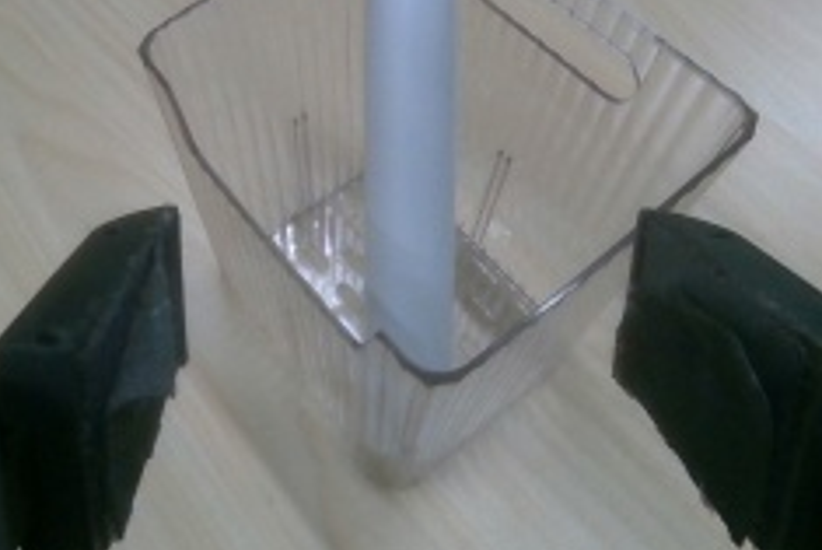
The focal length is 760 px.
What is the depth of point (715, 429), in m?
0.079
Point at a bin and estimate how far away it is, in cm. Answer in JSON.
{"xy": [575, 138], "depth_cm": 20.5}
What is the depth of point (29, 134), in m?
0.298
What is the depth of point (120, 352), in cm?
7.5
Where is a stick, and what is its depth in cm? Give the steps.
Pixel: (411, 103)
Edges: (365, 78), (452, 78)
Apparent span = 452 - 365 = 87 px
Real span: about 2.2 cm
Depth = focal length * real span / apparent span = 760 * 2.2 / 87 = 19.2 cm
